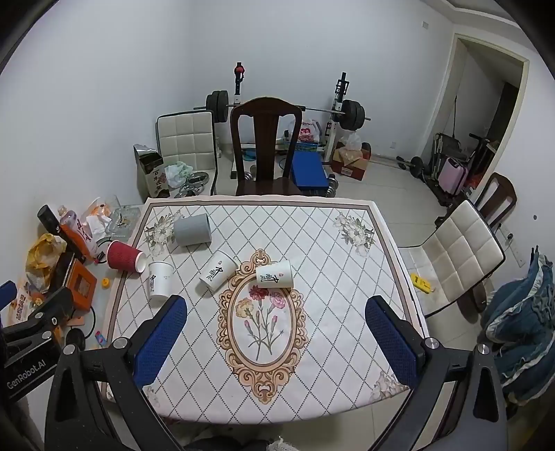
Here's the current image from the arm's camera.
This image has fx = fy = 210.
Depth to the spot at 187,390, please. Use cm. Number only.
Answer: 36.1
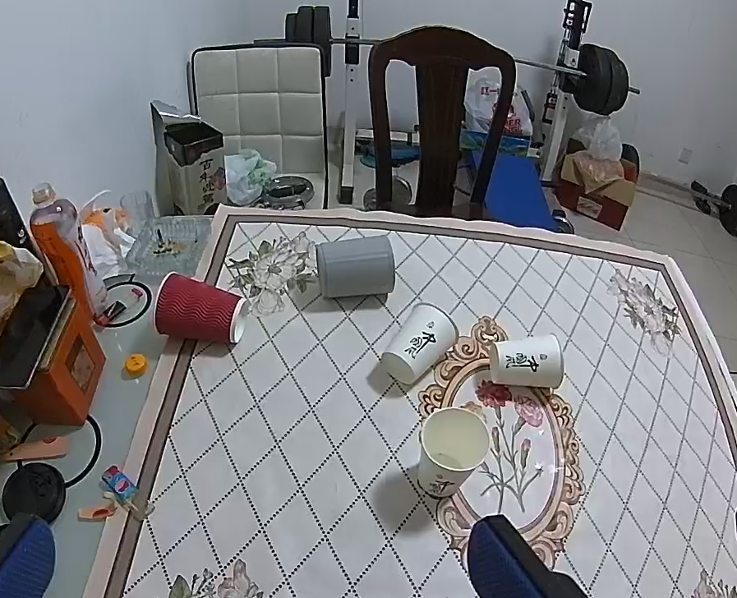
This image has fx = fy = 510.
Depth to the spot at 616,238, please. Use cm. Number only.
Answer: 230.4
